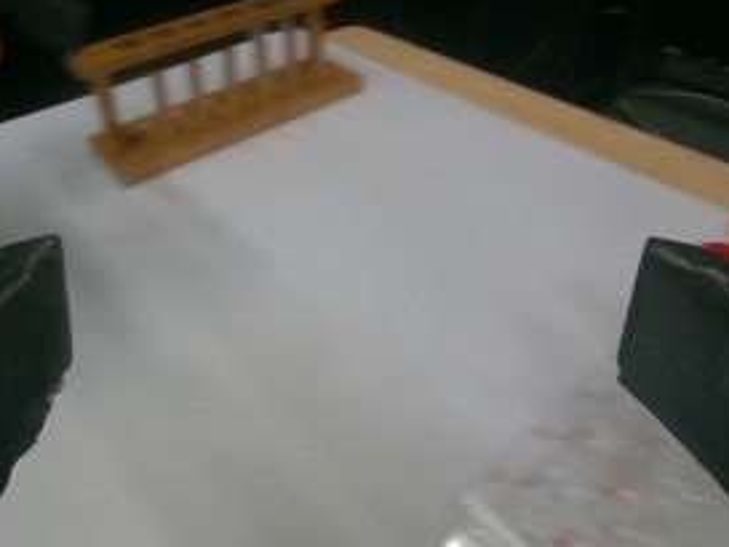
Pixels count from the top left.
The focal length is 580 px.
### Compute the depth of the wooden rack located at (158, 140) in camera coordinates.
45.7 cm

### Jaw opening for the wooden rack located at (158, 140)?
10.3 cm

